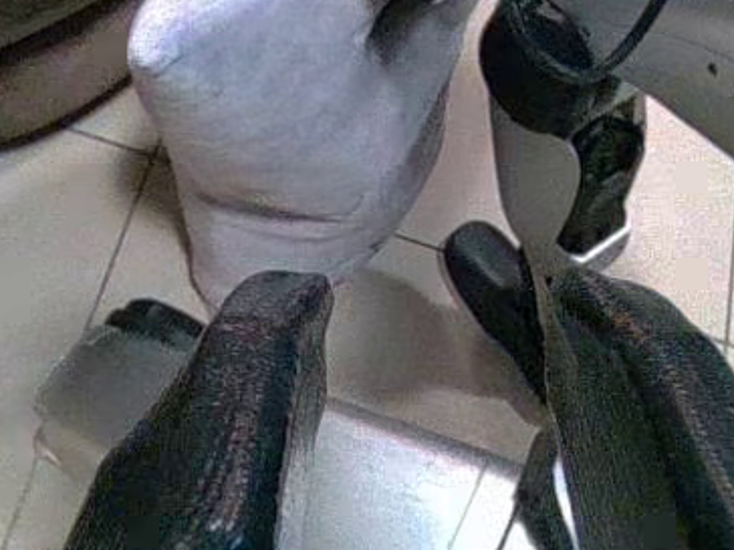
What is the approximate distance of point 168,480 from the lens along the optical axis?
0.208ft

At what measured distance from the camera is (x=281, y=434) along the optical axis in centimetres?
6.8

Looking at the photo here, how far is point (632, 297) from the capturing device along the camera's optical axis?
86 millimetres

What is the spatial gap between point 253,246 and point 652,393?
19.73 inches

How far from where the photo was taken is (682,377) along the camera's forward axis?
73 mm

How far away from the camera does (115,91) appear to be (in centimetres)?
68.5

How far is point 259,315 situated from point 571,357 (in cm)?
3.6

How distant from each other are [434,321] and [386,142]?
271 mm

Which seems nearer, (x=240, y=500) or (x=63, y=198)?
(x=240, y=500)

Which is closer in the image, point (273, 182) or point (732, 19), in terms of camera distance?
point (732, 19)

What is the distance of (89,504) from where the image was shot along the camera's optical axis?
6.7 cm

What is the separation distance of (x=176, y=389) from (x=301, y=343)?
0.013 meters

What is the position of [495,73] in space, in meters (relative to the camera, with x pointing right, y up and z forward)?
(0.077, 0.121, 0.488)

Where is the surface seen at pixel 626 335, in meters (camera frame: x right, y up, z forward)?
(0.025, -0.006, 0.080)

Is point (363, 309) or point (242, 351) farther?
point (363, 309)

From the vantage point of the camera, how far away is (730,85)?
1.141ft

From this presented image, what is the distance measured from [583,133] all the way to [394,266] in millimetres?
262

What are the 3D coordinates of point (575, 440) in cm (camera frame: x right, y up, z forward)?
(2.3, -1.8, 9.3)

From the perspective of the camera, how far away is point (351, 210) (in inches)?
19.91

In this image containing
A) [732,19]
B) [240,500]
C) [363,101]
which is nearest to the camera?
[240,500]

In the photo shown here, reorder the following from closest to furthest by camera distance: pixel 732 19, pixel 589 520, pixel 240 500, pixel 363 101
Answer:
pixel 240 500
pixel 589 520
pixel 732 19
pixel 363 101

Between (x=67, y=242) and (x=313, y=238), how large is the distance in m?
0.227

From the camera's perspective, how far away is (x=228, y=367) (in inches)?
2.90
